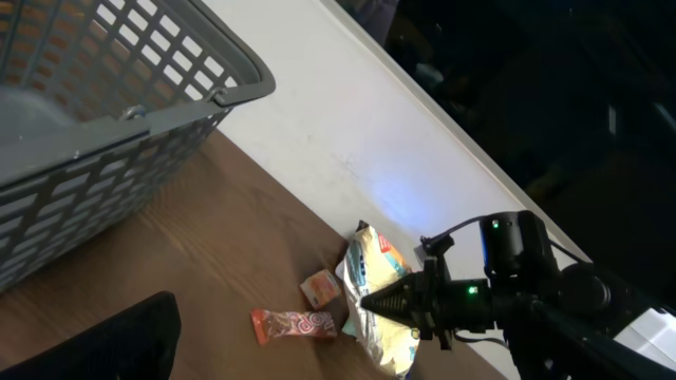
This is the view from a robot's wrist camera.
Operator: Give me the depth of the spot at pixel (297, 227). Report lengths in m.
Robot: 0.742 meters from the camera.
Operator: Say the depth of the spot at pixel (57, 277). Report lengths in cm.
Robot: Its depth is about 36.6 centimeters.
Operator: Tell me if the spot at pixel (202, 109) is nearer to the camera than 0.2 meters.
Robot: No
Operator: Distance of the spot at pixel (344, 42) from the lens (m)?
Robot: 0.696 meters.
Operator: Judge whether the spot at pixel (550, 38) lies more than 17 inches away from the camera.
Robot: Yes
